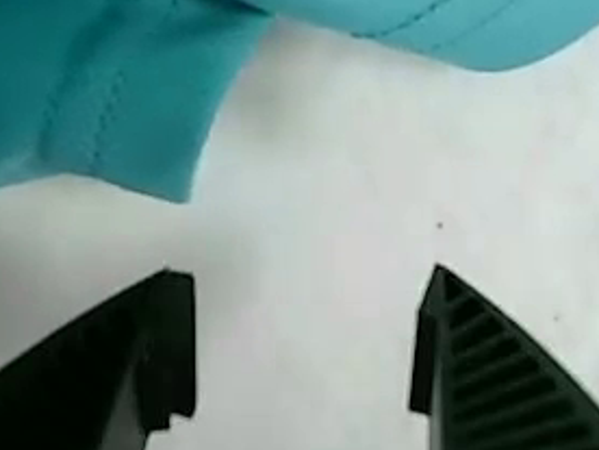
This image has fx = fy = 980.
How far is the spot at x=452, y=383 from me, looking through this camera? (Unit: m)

~0.111 m

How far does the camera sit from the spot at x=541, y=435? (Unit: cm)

~10.2 cm

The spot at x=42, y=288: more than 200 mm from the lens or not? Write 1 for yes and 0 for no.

0

